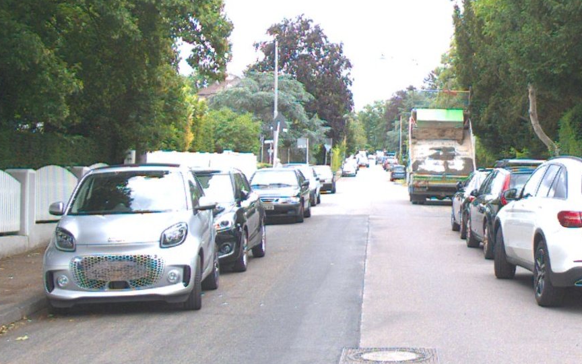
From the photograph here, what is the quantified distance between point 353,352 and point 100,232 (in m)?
3.96

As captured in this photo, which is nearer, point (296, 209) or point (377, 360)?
point (377, 360)

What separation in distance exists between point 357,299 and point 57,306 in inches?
128

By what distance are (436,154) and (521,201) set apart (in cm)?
2823

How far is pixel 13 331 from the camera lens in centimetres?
1119

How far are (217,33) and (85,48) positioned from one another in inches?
241

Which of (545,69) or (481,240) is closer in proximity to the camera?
(481,240)

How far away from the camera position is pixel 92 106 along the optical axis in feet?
80.6

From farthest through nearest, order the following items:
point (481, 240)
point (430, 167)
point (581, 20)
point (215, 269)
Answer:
point (430, 167)
point (581, 20)
point (481, 240)
point (215, 269)

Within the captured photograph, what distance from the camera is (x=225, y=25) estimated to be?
19174 millimetres

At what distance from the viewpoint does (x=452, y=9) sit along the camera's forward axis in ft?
142

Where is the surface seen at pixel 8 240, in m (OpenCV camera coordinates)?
(-4.34, 0.86, 17.38)

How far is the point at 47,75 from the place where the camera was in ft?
58.3

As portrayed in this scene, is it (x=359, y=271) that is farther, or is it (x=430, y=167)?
(x=430, y=167)

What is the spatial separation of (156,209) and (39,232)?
7297 millimetres

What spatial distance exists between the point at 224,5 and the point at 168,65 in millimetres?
5349

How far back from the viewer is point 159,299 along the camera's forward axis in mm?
11763

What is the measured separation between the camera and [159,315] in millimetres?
11817

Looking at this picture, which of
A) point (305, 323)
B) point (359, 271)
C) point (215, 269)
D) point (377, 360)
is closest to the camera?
point (377, 360)

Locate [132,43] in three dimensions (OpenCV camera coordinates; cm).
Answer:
(-313, -262, 2195)

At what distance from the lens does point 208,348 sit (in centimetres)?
949

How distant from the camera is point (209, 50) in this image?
19.3m

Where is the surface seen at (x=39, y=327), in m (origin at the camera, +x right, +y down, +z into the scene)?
(-2.54, 1.40, 11.41)
